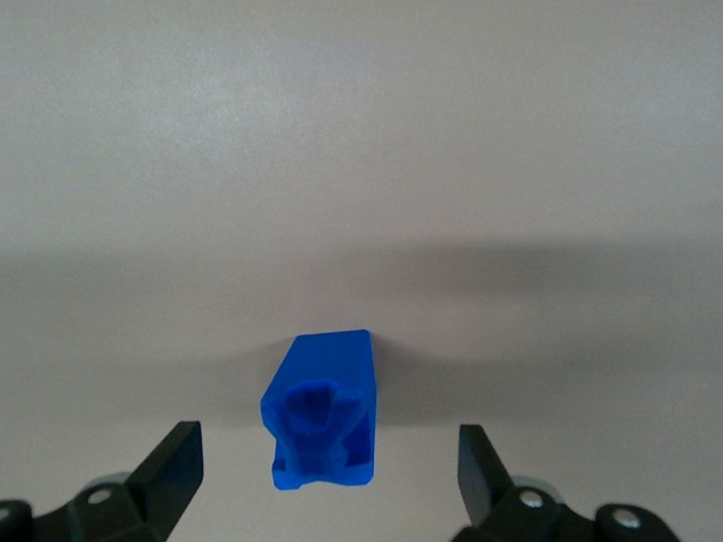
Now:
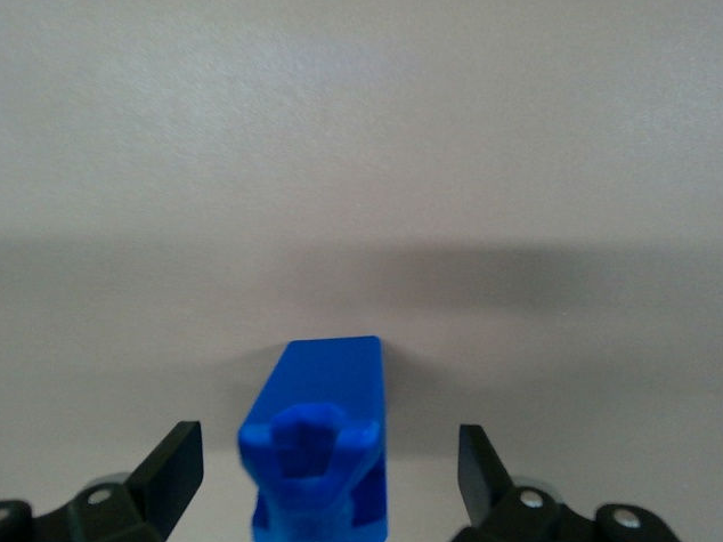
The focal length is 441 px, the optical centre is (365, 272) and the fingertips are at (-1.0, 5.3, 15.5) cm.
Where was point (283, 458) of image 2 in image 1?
[294, 417]
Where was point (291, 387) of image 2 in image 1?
[298, 369]
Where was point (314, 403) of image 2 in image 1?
[316, 379]
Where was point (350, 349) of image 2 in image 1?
[346, 340]
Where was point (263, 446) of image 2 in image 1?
[280, 410]
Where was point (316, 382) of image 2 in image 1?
[318, 365]
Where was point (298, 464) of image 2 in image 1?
[305, 422]
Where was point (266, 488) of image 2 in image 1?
[282, 439]
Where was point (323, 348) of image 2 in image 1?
[323, 340]
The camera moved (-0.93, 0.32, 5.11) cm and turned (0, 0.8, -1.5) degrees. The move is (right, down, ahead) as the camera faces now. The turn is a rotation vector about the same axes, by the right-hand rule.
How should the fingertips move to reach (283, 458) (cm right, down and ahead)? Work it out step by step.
Same point in image 1: (294, 417)
Lens distortion: small
Without the rotation = (294, 417) rotated by (0, -0.8, 1.5) degrees = (284, 415)
Disparity in y = 415 - 458 = -43 px
Pixels from centre = 415 - 272 = 143 px
Depth = (focal length * move down - pixels from centre * move ahead) / disparity = (441 * 0.32 - 143 * 5.11) / (-43) = (141.12 - 730.73) / (-43) = -589.61 / (-43) = 13.7 cm
Right of the camera = (x - centre x) * depth / focal length = (283 - 365) * 13.7 / 441 = -2.5 cm
Down from the camera = (y - centre y) * depth / focal length = (458 - 272) * 13.7 / 441 = 5.8 cm
From the fingertips = (right, down, depth) - fingertips = (-2.5, 5.8, 13.7) - (-1.0, 5.3, 15.5) = (-1.5, 0.5, -1.8) cm
Between the fingers? yes
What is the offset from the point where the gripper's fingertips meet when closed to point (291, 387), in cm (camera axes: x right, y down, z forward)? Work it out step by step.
Same point in image 1: (298, 369)
Lens distortion: small
Without the rotation = (298, 369) rotated by (0, -0.8, 1.5) degrees = (289, 367)
Disparity in y = 367 - 387 = -20 px
Pixels from centre = 367 - 272 = 95 px
Depth = (focal length * move down - pixels from centre * move ahead) / disparity = (441 * 0.32 - 95 * 5.11) / (-20) = (141.12 - 485.45) / (-20) = -344.33 / (-20) = 17.2 cm
Right of the camera = (x - centre x) * depth / focal length = (291 - 365) * 17.2 / 441 = -2.9 cm
Down from the camera = (y - centre y) * depth / focal length = (387 - 272) * 17.2 / 441 = 4.5 cm
From the fingertips = (right, down, depth) - fingertips = (-2.9, 4.5, 17.2) - (-1.0, 5.3, 15.5) = (-1.9, -0.8, 1.7) cm
Between the fingers? no
